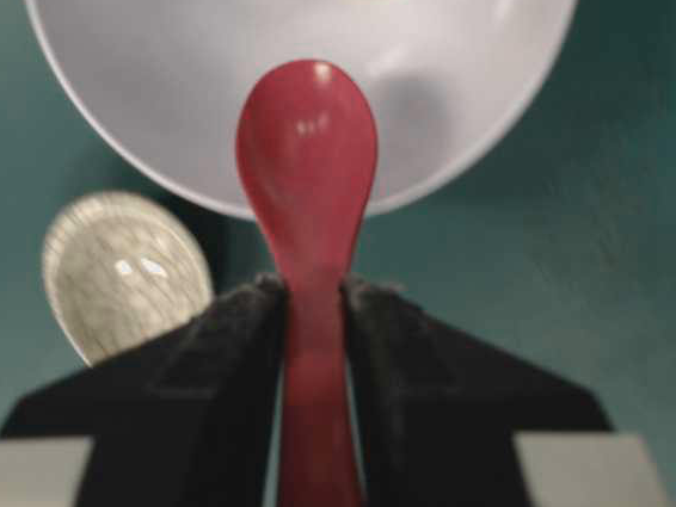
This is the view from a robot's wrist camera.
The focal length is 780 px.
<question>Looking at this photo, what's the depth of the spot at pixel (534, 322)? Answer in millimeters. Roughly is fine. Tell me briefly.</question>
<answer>Looks like 322 millimeters.</answer>
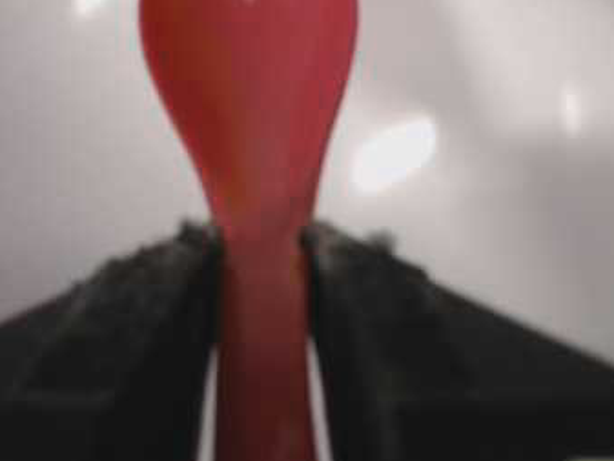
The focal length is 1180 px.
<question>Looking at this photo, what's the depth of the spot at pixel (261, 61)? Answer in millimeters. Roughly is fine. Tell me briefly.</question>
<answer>Looks like 181 millimeters.</answer>
